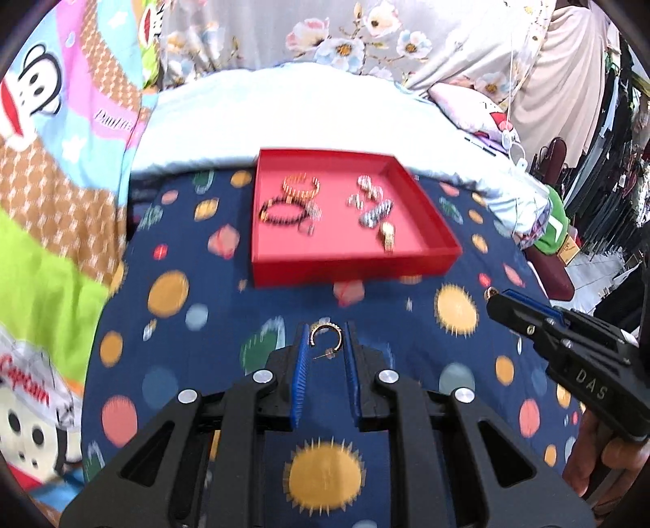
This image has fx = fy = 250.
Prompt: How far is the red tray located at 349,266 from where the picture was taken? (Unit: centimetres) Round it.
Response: about 25 cm

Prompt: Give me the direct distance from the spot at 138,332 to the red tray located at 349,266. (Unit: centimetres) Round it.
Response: about 23 cm

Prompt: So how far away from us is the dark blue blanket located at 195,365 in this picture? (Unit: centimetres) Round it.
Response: about 19 cm

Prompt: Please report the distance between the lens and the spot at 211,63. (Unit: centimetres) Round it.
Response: about 74 cm

